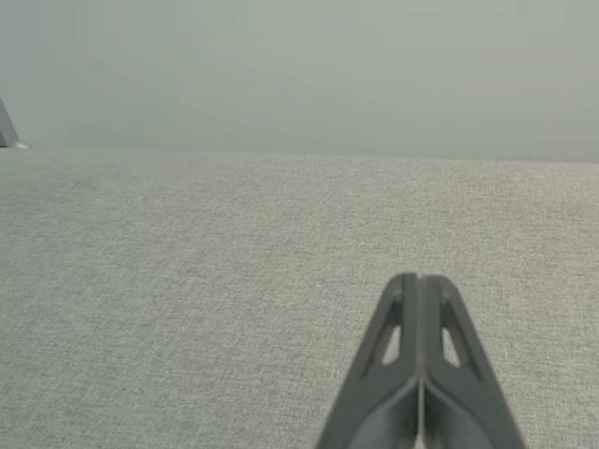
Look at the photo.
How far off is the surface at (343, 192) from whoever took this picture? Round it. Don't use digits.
forty-two centimetres
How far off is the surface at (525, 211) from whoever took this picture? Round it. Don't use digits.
thirty-six centimetres
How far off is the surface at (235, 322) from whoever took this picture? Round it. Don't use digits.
thirty centimetres
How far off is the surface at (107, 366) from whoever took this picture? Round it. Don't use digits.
twenty-nine centimetres
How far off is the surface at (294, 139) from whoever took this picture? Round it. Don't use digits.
seventy-four centimetres
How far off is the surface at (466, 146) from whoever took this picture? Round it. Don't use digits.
sixty-six centimetres
